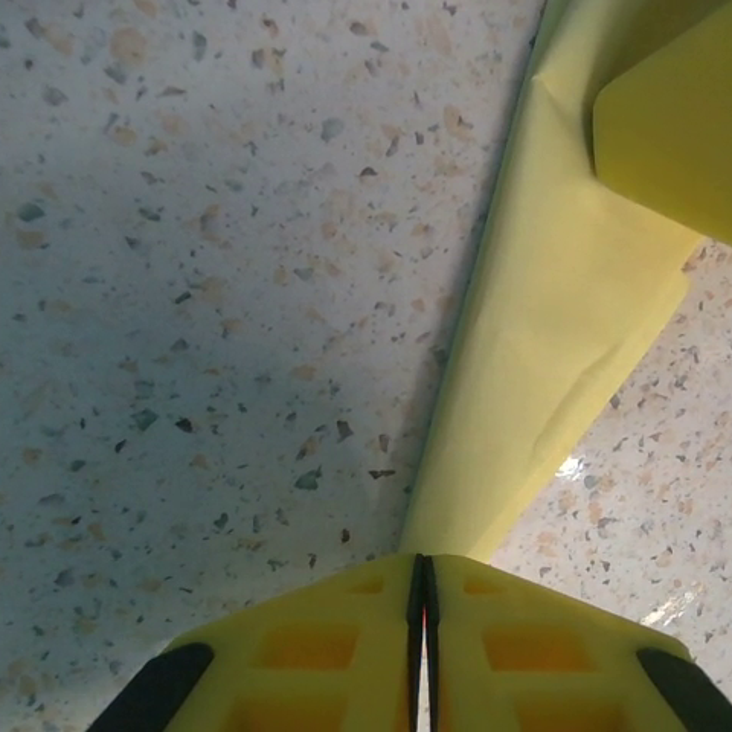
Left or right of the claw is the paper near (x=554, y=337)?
Right.
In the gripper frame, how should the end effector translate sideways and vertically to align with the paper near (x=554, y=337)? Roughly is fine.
Right by 2 centimeters / up by 3 centimeters.
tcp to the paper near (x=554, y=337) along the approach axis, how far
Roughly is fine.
Approx. 3 centimeters.
